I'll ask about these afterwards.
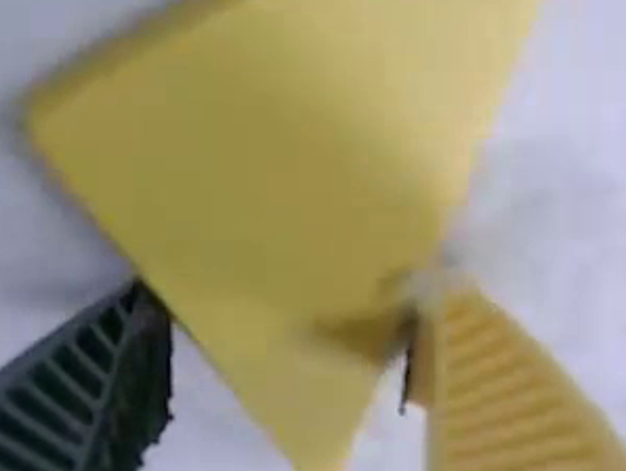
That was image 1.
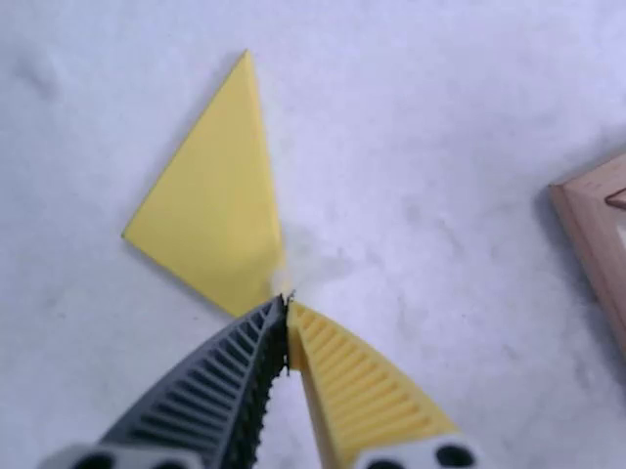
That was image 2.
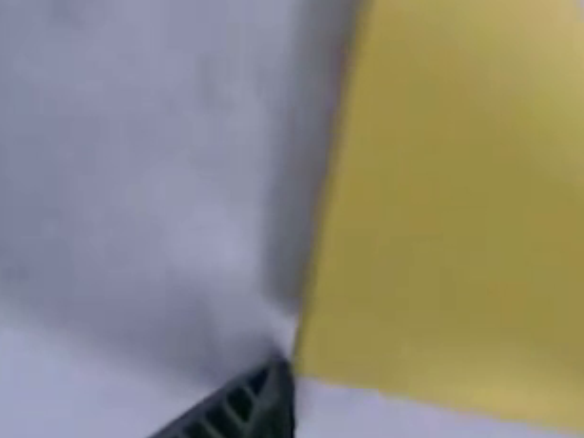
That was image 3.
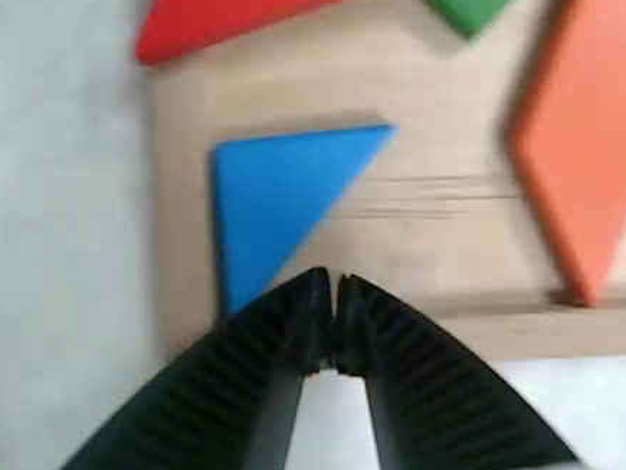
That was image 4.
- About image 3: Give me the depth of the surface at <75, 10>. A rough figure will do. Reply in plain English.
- It's roughly 0.09 m from the lens.
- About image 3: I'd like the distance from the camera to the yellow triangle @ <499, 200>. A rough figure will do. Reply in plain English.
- Close to 0.10 m.
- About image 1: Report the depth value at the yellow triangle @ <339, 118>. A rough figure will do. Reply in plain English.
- Maybe 0.11 m.
